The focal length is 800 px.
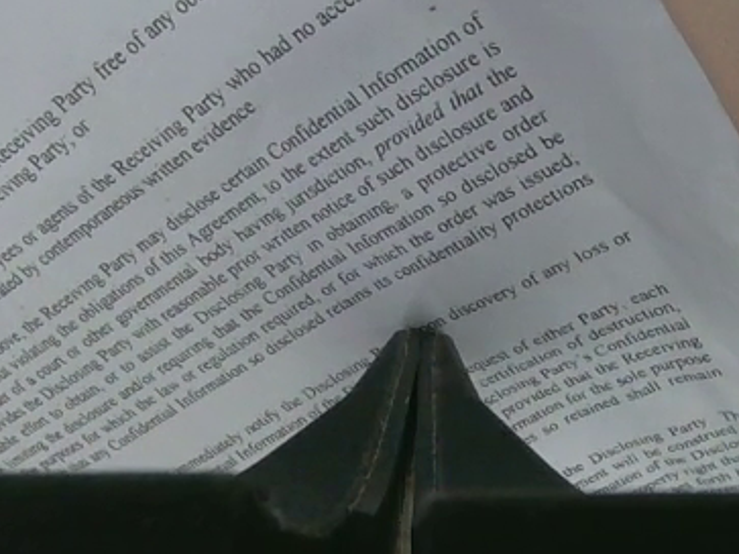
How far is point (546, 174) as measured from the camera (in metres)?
0.129

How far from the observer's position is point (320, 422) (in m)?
0.101

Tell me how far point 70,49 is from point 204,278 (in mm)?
44

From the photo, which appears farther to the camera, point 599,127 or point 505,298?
point 505,298

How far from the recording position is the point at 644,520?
3.2cm

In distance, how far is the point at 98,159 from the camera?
13.7 cm

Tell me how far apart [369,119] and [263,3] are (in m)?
0.024

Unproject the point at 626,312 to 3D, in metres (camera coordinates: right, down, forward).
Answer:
(0.047, 0.007, 0.142)

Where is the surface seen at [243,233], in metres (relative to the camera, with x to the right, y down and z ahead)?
(-0.022, -0.008, 0.143)

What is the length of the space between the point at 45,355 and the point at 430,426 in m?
0.096

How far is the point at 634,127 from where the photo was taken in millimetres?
121

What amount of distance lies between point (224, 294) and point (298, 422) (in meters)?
0.033

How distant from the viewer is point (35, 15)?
0.126 m

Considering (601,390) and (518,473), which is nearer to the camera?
(518,473)

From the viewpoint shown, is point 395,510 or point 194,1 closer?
point 395,510

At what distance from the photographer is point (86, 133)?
0.443ft

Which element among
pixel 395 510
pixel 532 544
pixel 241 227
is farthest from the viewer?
pixel 241 227

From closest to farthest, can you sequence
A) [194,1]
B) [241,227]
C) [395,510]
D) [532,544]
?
[532,544]
[395,510]
[194,1]
[241,227]

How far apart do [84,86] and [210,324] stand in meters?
0.048

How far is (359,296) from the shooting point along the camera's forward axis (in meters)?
0.148

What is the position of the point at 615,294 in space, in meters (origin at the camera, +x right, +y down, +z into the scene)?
(0.044, 0.003, 0.140)

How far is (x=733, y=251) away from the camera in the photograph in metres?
0.132

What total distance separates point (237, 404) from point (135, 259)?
0.037 m
